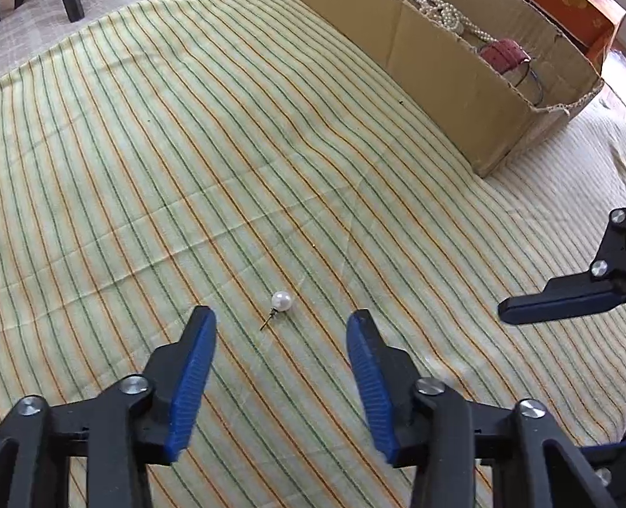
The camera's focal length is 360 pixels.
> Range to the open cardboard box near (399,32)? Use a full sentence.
Measured from the camera, the open cardboard box near (399,32) is 19 cm away.
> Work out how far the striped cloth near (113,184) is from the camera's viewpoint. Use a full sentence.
From the lens, the striped cloth near (113,184) is about 16 cm away.
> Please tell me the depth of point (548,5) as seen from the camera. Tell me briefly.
The z-distance from the camera to point (548,5) is 102 cm.
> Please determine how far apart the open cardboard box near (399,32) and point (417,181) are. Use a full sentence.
In the real scene, the open cardboard box near (399,32) and point (417,181) are separated by 10 cm, point to point.
